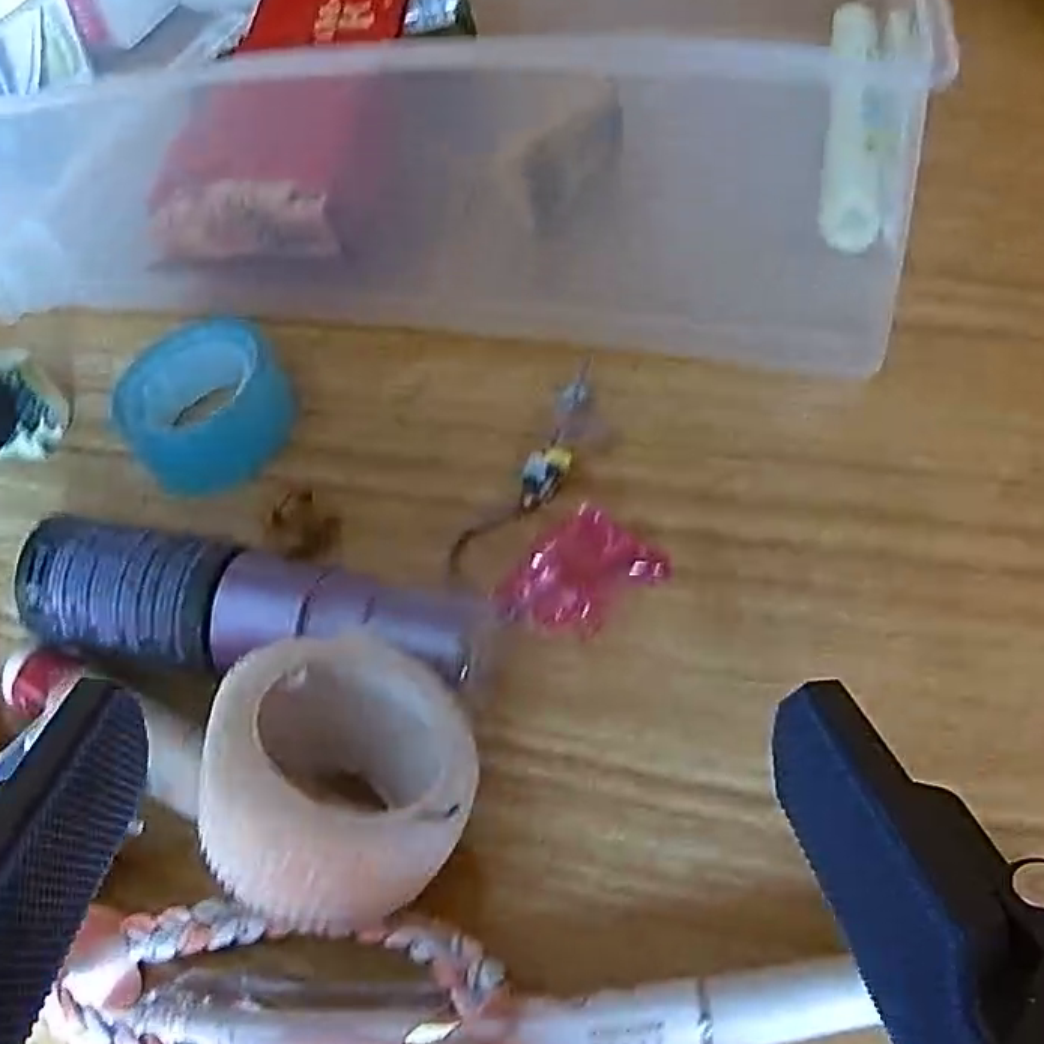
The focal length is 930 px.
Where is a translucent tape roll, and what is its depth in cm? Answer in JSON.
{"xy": [343, 769], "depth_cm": 13.2}
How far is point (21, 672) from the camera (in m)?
0.158
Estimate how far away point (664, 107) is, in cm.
13.9
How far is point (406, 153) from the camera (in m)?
0.168
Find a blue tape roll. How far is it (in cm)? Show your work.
Position in the image: (193, 451)
Edge pixels: (137, 454), (277, 361)
Apparent span = √((277 − 137)² + (454 − 361)²) = 168 px
True span ≈ 3.6 cm
Depth = focal length × true span ÷ apparent span = 930 × 3.6 ÷ 168 = 19.9 cm
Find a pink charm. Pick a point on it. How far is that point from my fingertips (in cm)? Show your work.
Where the fingertips would meet: pixel (463, 709), depth ≈ 12.9 cm
Pink charm: pixel (586, 559), depth ≈ 16.3 cm
Ahead = object depth − fingertip depth = 16.3 − 12.9 = 3.4 cm
Right of the fingertips ≈ 2.2 cm
Down from the fingertips ≈ -1.8 cm
Total distance = √(ahead² + right² + down²) = √(3.4² + 2.2² + (-1.8)²) = 4.4 cm
